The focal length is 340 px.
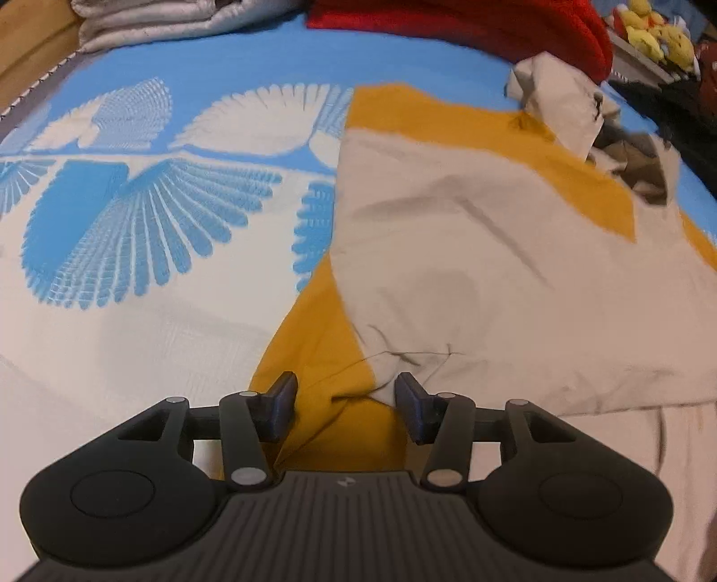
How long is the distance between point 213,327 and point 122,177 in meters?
0.190

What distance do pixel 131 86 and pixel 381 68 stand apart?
0.353 metres

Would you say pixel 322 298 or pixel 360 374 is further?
pixel 322 298

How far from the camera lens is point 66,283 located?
18.6cm

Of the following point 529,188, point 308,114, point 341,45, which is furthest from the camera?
point 341,45

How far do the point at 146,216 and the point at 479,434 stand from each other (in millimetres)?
256

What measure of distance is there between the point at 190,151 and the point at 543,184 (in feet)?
0.970

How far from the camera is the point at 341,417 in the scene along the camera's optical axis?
0.147m

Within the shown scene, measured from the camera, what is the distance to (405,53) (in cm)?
39.3

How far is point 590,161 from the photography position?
0.258 meters

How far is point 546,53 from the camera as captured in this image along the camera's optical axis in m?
0.384

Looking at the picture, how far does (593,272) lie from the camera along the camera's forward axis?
19.0 centimetres

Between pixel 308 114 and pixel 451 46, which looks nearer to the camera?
pixel 308 114

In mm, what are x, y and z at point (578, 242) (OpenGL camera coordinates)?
(165, 41, -197)

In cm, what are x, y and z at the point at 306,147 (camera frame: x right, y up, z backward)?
(-3.6, 12.9, -26.3)

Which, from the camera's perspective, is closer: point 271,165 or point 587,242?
point 587,242

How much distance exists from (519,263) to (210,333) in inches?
7.47

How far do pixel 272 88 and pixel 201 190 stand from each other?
17.2 centimetres

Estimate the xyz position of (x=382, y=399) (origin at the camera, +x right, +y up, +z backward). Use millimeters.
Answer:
(15, -46, -150)

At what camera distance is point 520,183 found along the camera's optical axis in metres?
0.209

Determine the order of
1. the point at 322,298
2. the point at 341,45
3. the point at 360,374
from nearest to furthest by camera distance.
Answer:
the point at 360,374, the point at 322,298, the point at 341,45

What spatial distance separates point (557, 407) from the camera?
6.08 inches

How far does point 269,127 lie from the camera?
0.274 m
